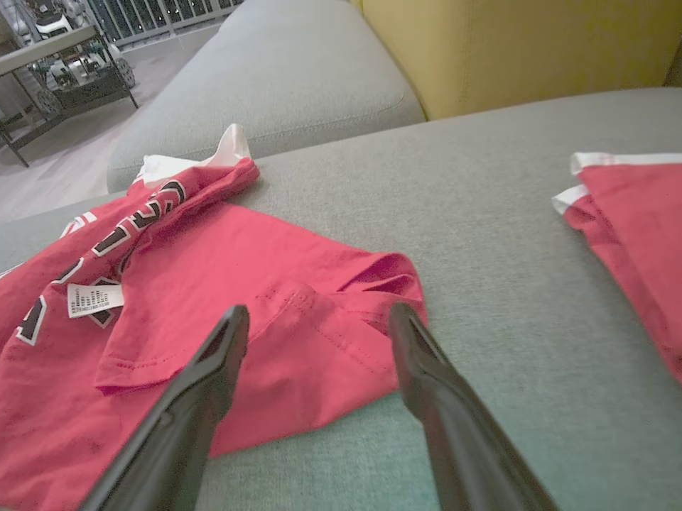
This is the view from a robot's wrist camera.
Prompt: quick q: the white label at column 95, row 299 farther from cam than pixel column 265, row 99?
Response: nope

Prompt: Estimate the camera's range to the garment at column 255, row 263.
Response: 9.0 in

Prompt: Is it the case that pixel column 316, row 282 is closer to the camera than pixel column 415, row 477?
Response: nope

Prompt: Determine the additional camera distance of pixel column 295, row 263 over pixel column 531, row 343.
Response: 1.8 in

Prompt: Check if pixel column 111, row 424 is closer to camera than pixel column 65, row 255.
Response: yep

